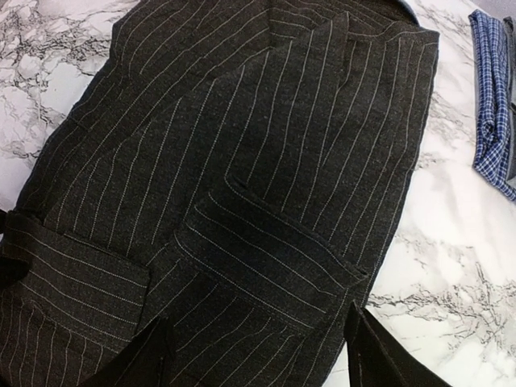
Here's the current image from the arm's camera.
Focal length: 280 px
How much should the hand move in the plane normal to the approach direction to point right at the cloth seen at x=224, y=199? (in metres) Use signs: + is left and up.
[0.015, 0.021]

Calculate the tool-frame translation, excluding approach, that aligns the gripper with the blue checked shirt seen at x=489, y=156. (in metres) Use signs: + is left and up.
[-0.189, 0.041]

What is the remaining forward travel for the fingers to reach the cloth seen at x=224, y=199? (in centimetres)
6.5

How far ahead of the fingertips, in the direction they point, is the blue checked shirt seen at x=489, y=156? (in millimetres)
96

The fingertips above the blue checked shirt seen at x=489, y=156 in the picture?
no

